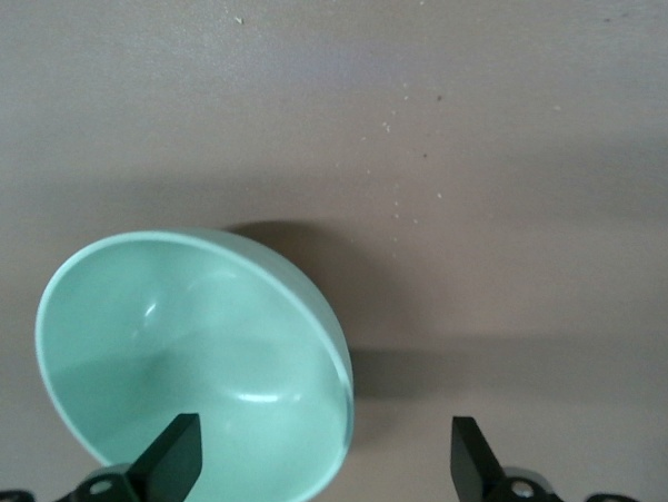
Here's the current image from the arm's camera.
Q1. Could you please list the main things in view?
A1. Bowl, two black gripper fingers, plain surface, small specks

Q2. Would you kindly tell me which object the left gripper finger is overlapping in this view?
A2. The left gripper finger overlaps the mint-green bowl.

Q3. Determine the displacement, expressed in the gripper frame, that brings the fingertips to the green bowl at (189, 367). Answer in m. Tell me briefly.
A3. Roughly 0.077m left, 0.001m up and 0.063m forward.

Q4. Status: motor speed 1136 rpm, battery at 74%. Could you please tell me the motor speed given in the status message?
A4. 1136 rpm

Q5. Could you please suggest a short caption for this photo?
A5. Tilted mint-green bowl near a gripper

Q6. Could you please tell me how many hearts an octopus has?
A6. An octopus has three hearts.

